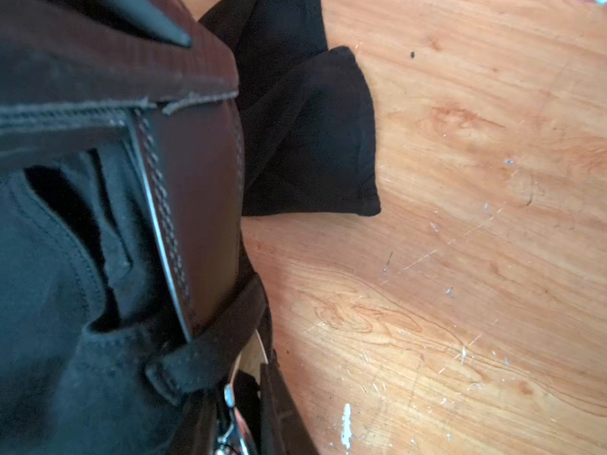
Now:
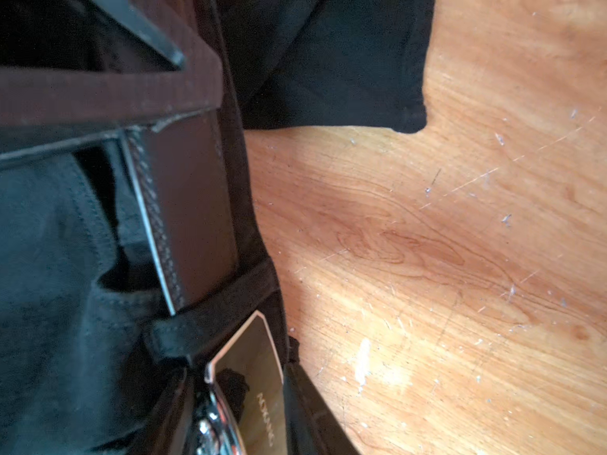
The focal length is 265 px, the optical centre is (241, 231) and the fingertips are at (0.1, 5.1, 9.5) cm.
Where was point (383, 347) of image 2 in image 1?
[363, 410]
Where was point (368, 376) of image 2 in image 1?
[352, 440]
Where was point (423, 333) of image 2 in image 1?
[395, 396]
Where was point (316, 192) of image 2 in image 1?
[295, 273]
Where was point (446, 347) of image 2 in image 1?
[416, 407]
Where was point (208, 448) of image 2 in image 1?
out of view
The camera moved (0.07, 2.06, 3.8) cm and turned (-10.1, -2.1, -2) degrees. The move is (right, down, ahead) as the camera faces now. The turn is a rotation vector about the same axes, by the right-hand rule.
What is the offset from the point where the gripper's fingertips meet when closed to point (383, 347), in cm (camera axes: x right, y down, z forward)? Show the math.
Same point in image 1: (363, 410)
Lens distortion: small
With the camera's turn undone = (363, 410) rotated by (10.1, 2.1, 2) degrees = (358, 355)
Disparity in x = 358 - 383 = -25 px
Pixels from centre = 358 - 241 = 117 px
Depth = (focal length * move right - pixels from centre * move ahead) / disparity = (265 * 0.07 - 117 * 3.8) / (-25) = (18.55 - 444.6) / (-25) = -426.05 / (-25) = 17.0 cm
Right of the camera ~ 9.2 cm
Down from the camera ~ 6.9 cm
Offset = (right, down, depth) - fingertips = (9.2, 6.9, 17.0) - (0.1, 5.1, 9.5) = (9.1, 1.8, 7.5) cm
Between the fingers? no
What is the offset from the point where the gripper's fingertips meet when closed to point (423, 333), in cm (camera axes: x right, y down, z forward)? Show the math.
Same point in image 1: (395, 396)
Lens distortion: small, but non-square pixels can throw off triangulation
Depth by eye ~ 17.4 cm
Right of the camera ~ 12.0 cm
Down from the camera ~ 6.3 cm
Offset = (right, down, depth) - fingertips = (12.0, 6.3, 17.4) - (0.1, 5.1, 9.5) = (11.9, 1.2, 7.9) cm
Between the fingers? no
